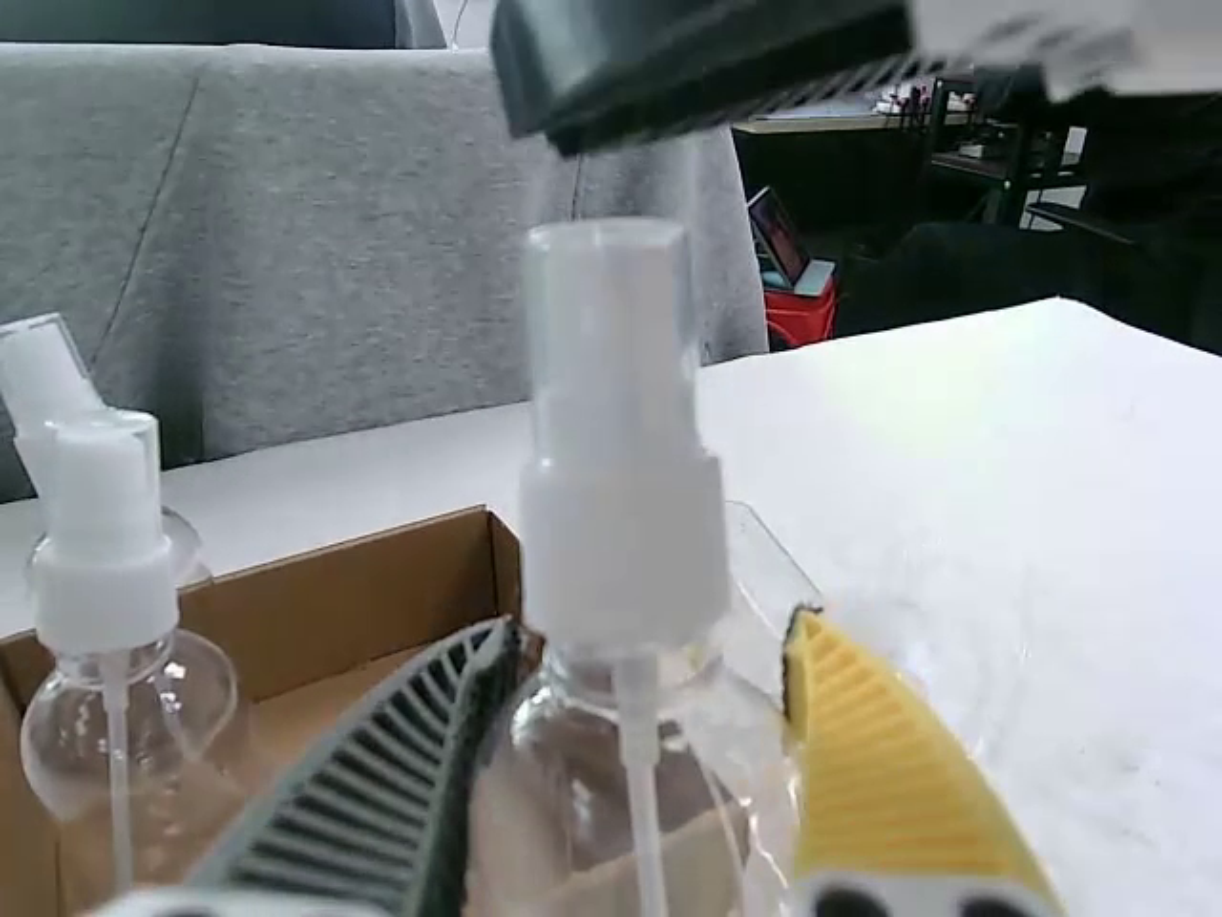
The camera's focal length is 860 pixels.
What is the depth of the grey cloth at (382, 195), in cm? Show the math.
Actual span ≈ 18.3 cm
Edge pixels: (382, 52), (382, 423)
Span in the image = 423 − 52 = 371 px
Depth = focal length × actual span / span in the image = 860 × 18.3 / 371 = 42.4 cm
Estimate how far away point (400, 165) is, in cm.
41.8
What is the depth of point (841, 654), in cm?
11.1
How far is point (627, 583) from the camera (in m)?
0.095
